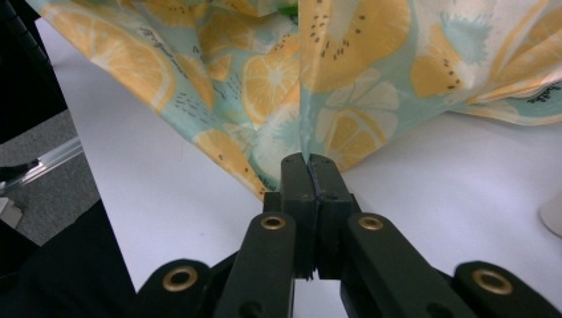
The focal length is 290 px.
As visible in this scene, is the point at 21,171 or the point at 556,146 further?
the point at 21,171

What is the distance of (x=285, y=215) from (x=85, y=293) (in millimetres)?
219

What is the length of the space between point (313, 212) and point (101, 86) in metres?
0.207

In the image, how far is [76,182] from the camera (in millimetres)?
1004

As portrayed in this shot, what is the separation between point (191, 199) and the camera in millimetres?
146

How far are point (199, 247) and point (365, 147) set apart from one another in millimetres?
87

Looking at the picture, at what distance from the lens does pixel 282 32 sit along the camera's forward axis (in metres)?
0.186

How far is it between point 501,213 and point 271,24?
0.164 m

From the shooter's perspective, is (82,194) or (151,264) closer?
(151,264)

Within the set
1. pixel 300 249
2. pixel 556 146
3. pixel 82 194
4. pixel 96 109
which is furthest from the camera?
pixel 82 194

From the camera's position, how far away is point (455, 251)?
112mm

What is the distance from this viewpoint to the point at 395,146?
0.467 ft

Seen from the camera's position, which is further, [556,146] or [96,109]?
[96,109]

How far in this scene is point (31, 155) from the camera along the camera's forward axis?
1098 mm

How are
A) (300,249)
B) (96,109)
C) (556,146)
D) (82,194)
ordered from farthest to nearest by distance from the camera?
(82,194) → (96,109) → (556,146) → (300,249)

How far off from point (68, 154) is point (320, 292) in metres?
1.252

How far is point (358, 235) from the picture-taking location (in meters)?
0.065

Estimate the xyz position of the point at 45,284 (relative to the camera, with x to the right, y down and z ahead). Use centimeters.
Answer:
(-18.0, 9.6, 21.9)

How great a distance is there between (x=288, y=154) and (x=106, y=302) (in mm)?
192

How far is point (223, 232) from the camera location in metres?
0.133

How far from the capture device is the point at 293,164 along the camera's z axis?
9.4 cm

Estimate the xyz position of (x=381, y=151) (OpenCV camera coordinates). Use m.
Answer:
(0.049, -0.003, 0.141)

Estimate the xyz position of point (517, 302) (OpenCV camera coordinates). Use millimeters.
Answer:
(40, 25, 49)
